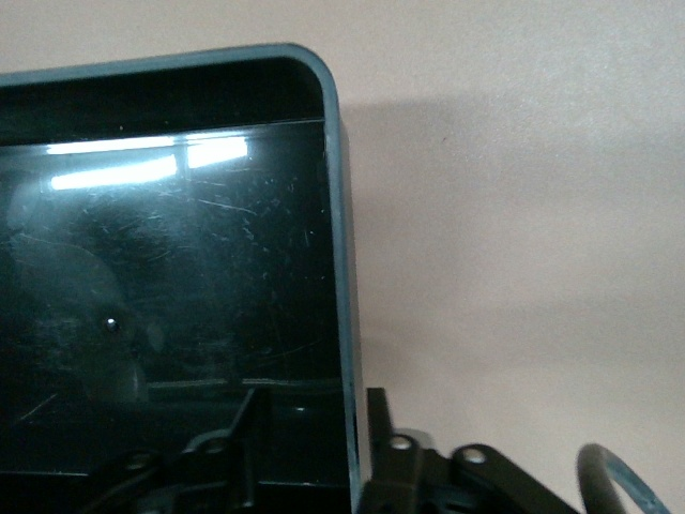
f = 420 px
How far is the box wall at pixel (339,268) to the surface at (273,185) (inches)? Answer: 4.4 inches
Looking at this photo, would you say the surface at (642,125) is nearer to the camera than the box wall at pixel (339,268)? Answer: no
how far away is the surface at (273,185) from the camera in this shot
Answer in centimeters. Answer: 21.5 centimeters
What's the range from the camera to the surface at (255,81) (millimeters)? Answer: 124 millimeters
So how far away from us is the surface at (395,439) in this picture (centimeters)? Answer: 11.7 centimeters
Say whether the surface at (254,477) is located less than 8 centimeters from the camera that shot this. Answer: no
